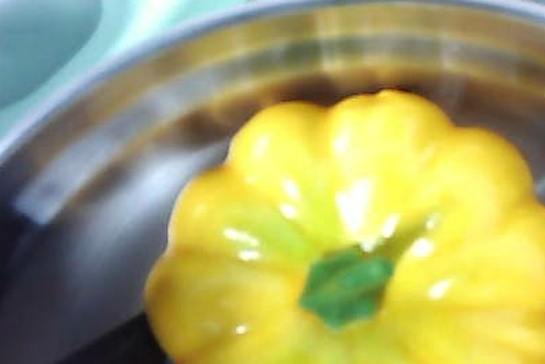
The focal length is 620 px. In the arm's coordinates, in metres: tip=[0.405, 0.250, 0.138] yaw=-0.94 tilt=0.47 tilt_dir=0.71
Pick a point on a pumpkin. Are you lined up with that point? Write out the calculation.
Pumpkin: pixel (360, 296)
Going straight down, the gripper lands at: (361, 326)
Gap right in the picture ≈ 0.000 m
Gap up in the picture ≈ 0.008 m
Picture right, in the arm's axes = (cos(yaw), sin(yaw)) = (cos(-0.94), sin(-0.94)) = (0.590, -0.808)
Picture up, in the arm's axes = (-sin(yaw), cos(yaw)) = (0.808, 0.590)
Move = gap right × picture right + gap up × picture up = 0.000 × (0.590, -0.808) + 0.008 × (0.808, 0.590) = (0.006, 0.005) m
Target = tip + move = (0.405, 0.250) + (0.006, 0.005) = (0.411, 0.255) m
Distance to move = √(0.006² + 0.005²) = 0.008 m
Lined up (within 0.02 m)? 0.008 < 0.02, so yes
